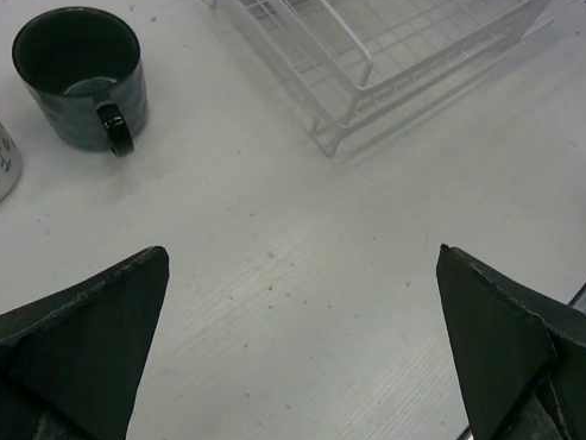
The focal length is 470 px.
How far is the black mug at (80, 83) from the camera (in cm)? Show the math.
Real size ~ 11.6 cm
Endpoints: (69, 7), (90, 150)
Size in pixels = sqrt((90 - 69)**2 + (150 - 7)**2) = 145 px
Depth = focal length * real size / size in pixels = 470 * 11.6 / 145 = 37.6 cm
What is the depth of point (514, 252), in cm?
45.5
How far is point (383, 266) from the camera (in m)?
0.420
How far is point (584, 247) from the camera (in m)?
0.475
